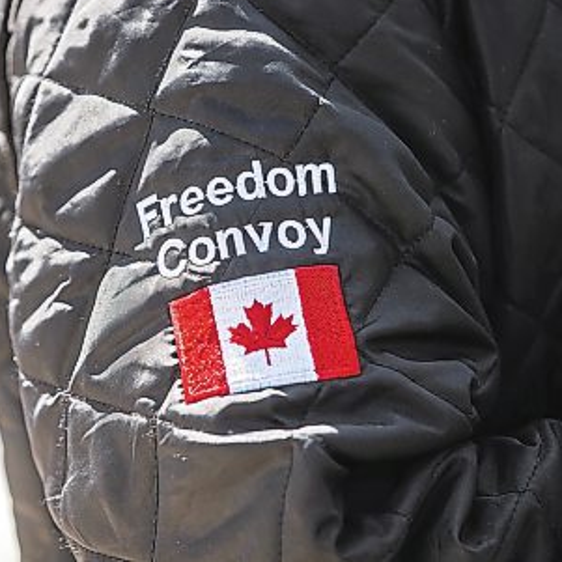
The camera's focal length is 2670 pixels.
> What's the end-to-end length of the canadian flag patch?
A: 19.8 centimetres
B: 13.8 centimetres
C: 9.6 centimetres
D: 6.7 centimetres
D: 6.7 centimetres
> Tell me the distance from the viewpoint to the canadian flag patch.
A: 103.1 centimetres
B: 53.0 centimetres
C: 200.6 centimetres
D: 27.2 centimetres
A: 103.1 centimetres
